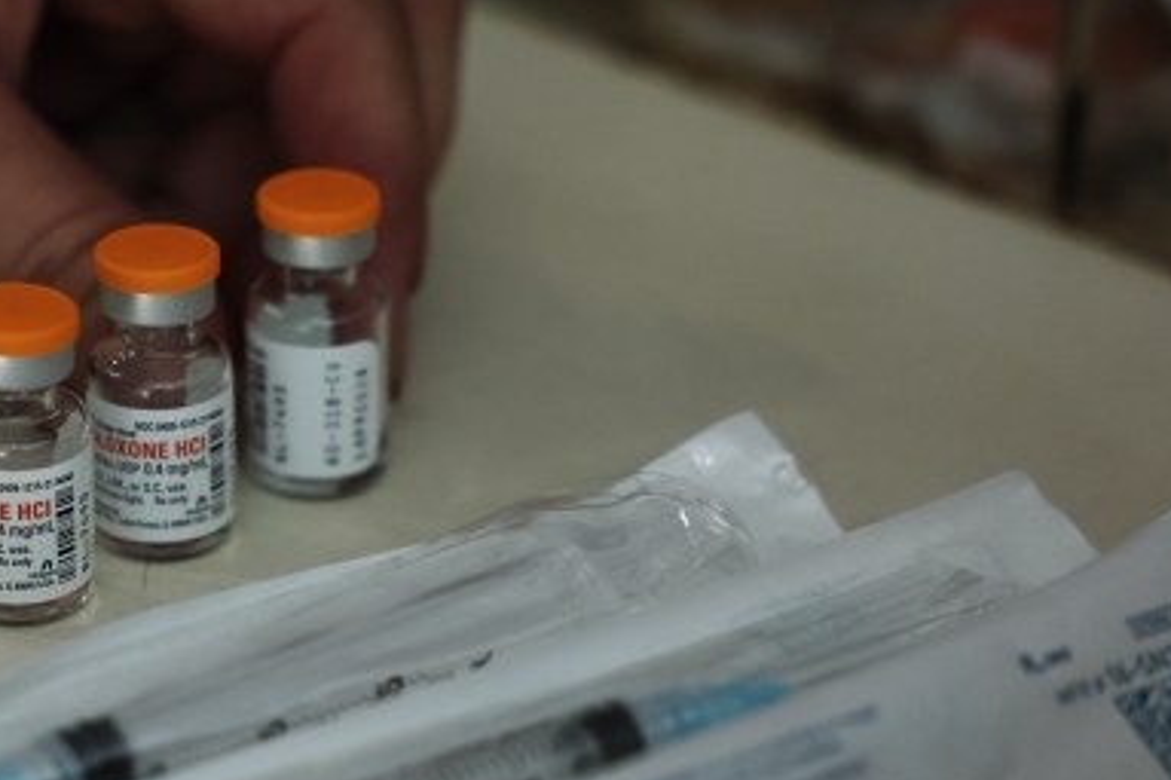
the naloxone vial seen at (x=160, y=396) tip-to-tip length ... 3.8cm
estimated width of the naloxone vial seen at (x=160, y=396) ... 1.7cm
the orange flip-off cap seen at (x=319, y=203) camera distance ... 43.9cm
the glass vial seen at (x=16, y=460) depth from viewpoint ... 41.9cm
length of the orange vial cap seen at (x=157, y=258) ... 1.4cm
